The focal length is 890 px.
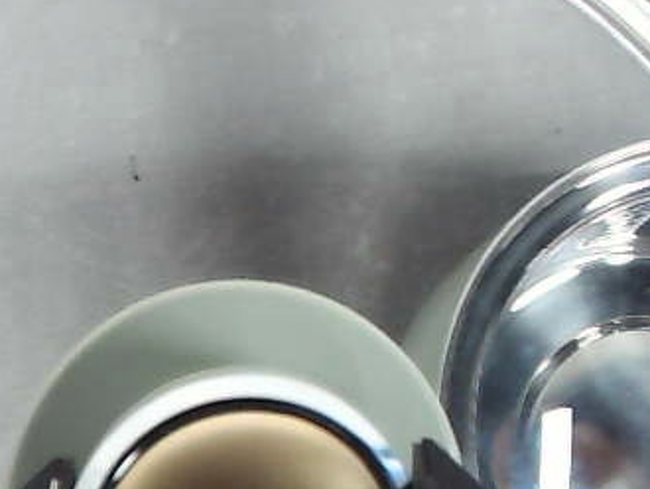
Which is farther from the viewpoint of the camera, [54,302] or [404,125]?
[404,125]

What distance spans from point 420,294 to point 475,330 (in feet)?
0.509

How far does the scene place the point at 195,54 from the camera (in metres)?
0.517

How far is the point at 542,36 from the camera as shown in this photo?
0.528 m

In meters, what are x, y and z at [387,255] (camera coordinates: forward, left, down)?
(0.483, -0.033, 0.006)

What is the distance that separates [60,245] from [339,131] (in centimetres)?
16.7

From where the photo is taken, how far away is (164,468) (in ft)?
0.343

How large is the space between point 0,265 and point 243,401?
0.400m

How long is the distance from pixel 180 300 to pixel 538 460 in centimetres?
31.8

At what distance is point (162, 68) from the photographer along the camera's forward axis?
0.513 meters

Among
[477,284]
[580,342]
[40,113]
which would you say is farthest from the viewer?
[40,113]

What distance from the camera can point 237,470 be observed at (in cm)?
10.6

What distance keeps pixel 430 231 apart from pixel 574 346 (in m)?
0.101

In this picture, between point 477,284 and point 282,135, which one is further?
point 282,135

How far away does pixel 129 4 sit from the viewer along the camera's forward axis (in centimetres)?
52.5

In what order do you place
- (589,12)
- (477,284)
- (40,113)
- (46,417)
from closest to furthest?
(46,417) < (589,12) < (477,284) < (40,113)

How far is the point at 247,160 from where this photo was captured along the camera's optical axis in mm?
497

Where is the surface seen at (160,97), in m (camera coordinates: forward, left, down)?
(0.507, 0.094, -0.084)

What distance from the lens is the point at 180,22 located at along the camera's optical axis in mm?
523

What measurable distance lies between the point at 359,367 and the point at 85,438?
0.134 ft

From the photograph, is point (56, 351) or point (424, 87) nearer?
point (56, 351)

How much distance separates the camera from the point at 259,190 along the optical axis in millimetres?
492

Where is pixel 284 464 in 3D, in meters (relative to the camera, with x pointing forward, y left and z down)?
(0.106, 0.005, 0.026)
